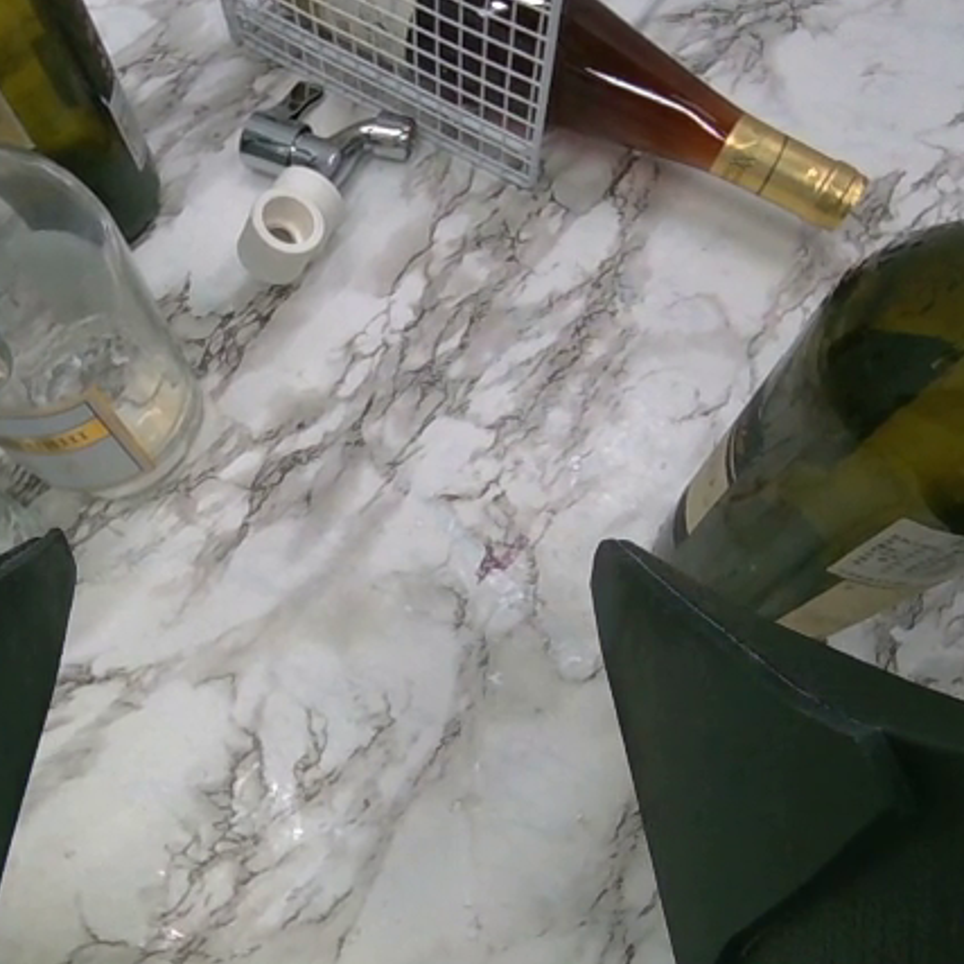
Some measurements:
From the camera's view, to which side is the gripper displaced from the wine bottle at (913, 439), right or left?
Left
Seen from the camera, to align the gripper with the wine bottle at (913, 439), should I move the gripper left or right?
Right
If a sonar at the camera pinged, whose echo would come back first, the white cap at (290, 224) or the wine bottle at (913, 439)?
The wine bottle
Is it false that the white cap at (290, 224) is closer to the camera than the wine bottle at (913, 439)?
Yes
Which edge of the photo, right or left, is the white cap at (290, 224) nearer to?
Left
